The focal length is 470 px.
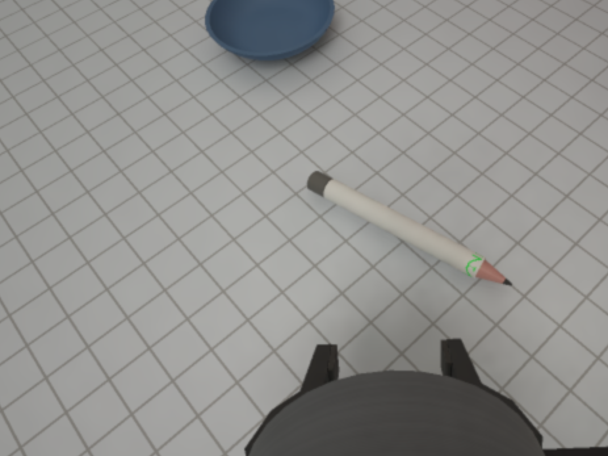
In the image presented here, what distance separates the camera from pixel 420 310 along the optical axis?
0.216 metres

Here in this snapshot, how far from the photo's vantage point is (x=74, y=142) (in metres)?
0.311

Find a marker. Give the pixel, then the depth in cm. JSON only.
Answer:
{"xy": [405, 228], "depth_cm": 22.9}

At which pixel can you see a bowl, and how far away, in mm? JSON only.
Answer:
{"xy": [269, 16], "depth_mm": 342}

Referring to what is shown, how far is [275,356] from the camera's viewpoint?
0.218 meters

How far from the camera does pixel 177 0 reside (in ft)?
1.224

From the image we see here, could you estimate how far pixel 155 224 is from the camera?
269mm

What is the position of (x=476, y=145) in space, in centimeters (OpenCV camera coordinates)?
(10.1, -4.8, 26.1)

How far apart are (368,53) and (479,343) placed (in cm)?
20.6

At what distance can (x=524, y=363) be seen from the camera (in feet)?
0.637

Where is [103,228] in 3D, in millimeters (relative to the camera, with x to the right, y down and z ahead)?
(-105, 1, 273)

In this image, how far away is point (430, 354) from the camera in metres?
0.205

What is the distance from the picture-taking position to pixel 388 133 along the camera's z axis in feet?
0.907
